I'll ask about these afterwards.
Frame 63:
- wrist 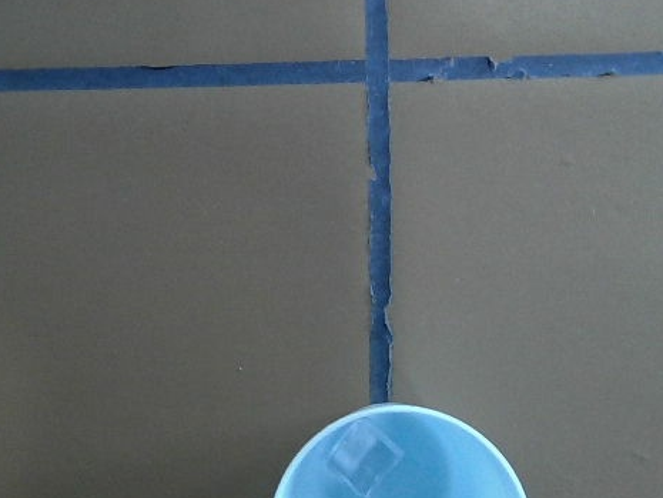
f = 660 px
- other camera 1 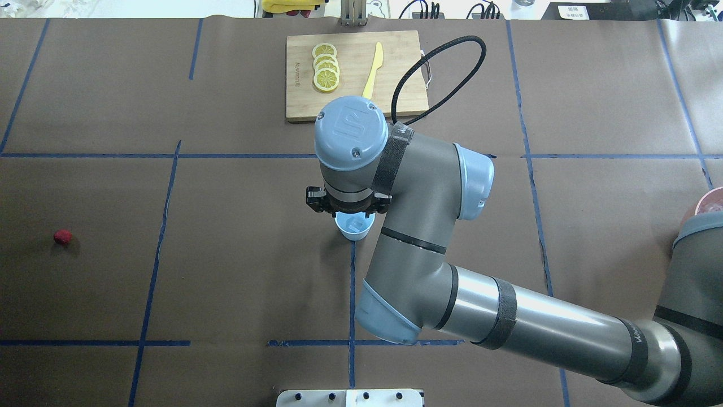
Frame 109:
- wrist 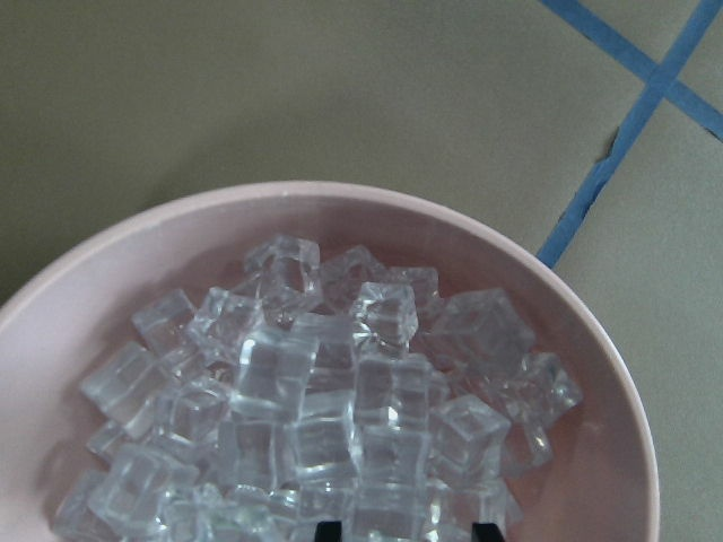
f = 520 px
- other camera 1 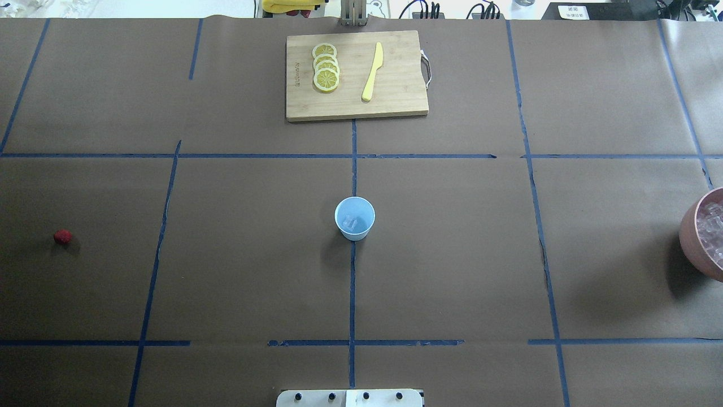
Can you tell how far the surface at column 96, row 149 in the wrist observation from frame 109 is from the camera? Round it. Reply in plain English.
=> Looks like 22 cm.
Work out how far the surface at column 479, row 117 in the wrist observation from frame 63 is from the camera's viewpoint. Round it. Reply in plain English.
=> Approximately 28 cm.
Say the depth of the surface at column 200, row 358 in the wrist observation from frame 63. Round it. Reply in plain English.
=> The depth is 28 cm.
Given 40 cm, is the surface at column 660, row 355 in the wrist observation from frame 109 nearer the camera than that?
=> Yes.
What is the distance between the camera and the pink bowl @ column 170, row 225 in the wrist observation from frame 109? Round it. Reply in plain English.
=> It's roughly 13 cm from the lens.
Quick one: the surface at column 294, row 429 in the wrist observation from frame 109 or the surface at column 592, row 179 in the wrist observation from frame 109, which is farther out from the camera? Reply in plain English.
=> The surface at column 592, row 179 in the wrist observation from frame 109 is the farther one.
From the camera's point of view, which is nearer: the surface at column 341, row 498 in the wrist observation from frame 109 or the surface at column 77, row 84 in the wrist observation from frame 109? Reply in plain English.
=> The surface at column 341, row 498 in the wrist observation from frame 109 is nearer.
